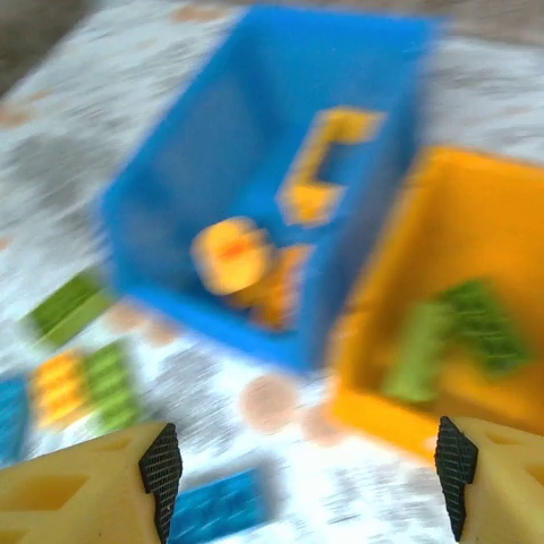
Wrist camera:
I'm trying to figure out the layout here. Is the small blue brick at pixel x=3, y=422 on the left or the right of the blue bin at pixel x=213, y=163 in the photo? Left.
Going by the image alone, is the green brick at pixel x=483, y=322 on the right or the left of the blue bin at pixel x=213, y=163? Right.
